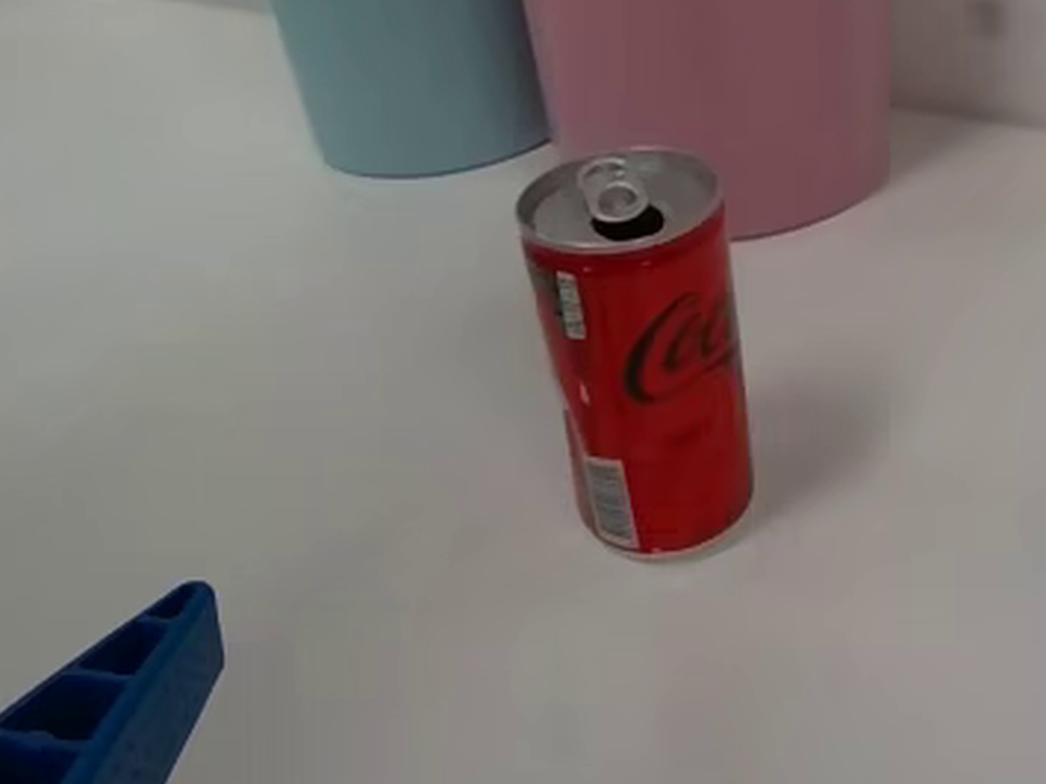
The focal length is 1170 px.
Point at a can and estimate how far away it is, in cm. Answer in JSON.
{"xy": [632, 284], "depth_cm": 27.8}
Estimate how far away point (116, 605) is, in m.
0.34
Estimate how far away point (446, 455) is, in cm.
37.8
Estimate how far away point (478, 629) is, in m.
0.31
